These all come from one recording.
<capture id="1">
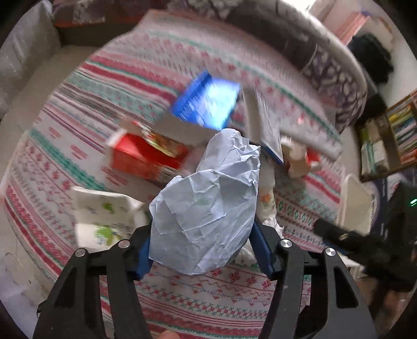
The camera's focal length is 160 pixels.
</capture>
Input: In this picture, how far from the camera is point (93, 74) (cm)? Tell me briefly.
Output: Somewhere near 20.1 cm.
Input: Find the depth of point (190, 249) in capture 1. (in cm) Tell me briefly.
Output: Approximately 8.0 cm.
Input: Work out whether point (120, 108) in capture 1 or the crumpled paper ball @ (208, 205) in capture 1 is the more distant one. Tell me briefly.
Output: I think point (120, 108) in capture 1.
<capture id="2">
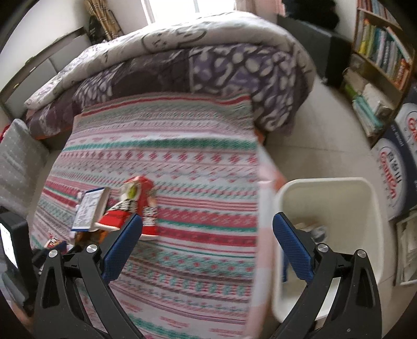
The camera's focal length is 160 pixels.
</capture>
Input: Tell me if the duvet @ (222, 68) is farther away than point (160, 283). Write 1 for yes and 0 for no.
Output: 1
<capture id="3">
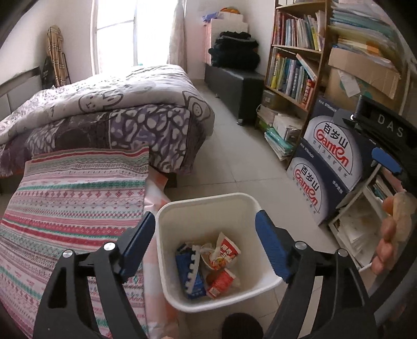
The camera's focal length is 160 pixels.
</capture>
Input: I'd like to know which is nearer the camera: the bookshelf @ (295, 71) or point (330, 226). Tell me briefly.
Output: I'd say point (330, 226).
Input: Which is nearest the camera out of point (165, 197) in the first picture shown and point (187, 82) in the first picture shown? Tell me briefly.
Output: It's point (165, 197) in the first picture shown.
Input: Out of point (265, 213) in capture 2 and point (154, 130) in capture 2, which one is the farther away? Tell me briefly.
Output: Looks like point (154, 130) in capture 2.
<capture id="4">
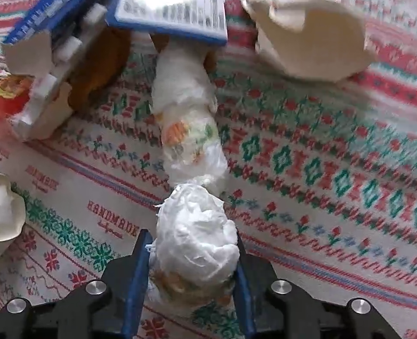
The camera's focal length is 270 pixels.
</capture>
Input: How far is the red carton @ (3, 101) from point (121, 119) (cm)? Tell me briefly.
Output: Estimated: 8.9 cm.
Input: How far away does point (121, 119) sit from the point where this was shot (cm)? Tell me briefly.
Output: 16.2 cm.
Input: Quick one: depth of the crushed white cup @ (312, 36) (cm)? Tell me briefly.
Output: I'd estimate 11.0 cm.
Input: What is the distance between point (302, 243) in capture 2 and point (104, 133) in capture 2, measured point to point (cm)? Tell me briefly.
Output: Around 44.3 cm, point to point.
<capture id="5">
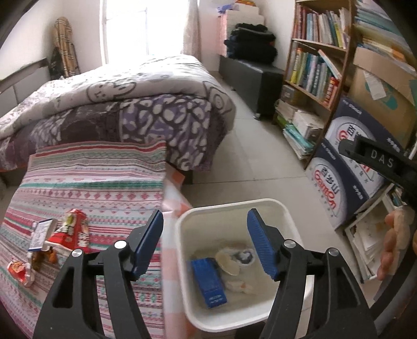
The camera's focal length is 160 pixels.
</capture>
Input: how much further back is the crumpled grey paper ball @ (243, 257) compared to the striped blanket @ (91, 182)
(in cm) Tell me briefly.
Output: I'd say 8.9 cm.
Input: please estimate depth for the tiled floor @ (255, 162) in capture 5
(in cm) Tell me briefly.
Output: It's 80.5 cm away.
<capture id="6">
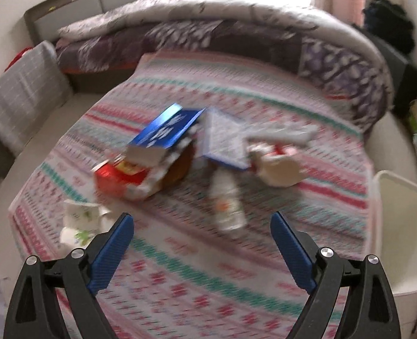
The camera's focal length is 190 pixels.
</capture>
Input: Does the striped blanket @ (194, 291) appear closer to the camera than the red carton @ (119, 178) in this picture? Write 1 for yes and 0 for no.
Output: 1
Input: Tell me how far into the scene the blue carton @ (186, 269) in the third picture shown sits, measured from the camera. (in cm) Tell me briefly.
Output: It's about 39.5 cm away.
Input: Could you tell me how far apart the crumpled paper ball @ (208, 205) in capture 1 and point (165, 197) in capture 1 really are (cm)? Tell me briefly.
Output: Close to 2.5 cm.
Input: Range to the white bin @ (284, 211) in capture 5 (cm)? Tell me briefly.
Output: The depth is 29.9 cm.
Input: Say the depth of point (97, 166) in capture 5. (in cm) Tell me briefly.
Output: Point (97, 166) in capture 5 sits about 35.7 cm away.
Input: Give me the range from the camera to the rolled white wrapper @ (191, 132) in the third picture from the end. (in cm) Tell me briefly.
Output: 11.7 cm.
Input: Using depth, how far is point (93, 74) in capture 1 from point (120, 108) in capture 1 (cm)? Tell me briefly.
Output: It's about 12.1 cm.
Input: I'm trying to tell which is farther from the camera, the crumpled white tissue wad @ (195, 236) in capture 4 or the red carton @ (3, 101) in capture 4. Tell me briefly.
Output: The farther one is the red carton.
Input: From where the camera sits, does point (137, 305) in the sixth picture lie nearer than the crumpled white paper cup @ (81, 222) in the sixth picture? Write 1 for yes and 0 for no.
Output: 1
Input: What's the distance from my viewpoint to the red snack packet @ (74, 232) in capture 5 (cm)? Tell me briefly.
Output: Depth: 19.8 cm.
